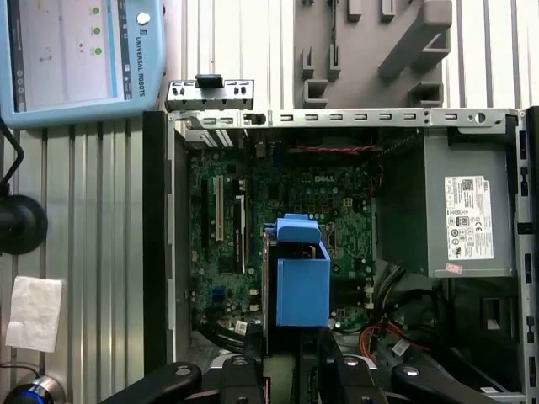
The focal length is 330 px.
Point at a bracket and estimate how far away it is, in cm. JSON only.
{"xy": [302, 287], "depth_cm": 12.6}
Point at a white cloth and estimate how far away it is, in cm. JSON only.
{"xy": [34, 314], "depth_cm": 45.4}
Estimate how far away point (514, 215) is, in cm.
30.2
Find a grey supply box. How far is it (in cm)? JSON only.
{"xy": [459, 211], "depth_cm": 30.7}
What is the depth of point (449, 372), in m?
0.355
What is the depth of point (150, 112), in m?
0.295
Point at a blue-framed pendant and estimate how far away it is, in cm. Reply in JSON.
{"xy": [77, 59], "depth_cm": 44.3}
